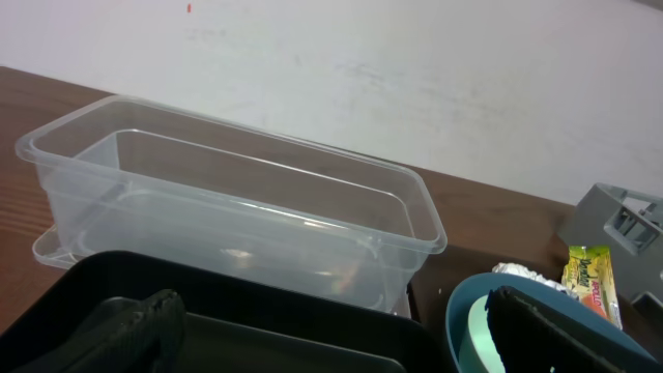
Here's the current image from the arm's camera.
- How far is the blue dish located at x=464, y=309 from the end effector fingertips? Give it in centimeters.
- Roughly 23.1 cm.
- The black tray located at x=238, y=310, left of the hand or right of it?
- That's left.
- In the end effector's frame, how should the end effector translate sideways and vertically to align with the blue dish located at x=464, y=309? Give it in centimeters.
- Move 11.2 cm to the right and 14.7 cm down.
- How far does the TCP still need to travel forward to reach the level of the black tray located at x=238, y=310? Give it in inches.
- 4.8 in or so.
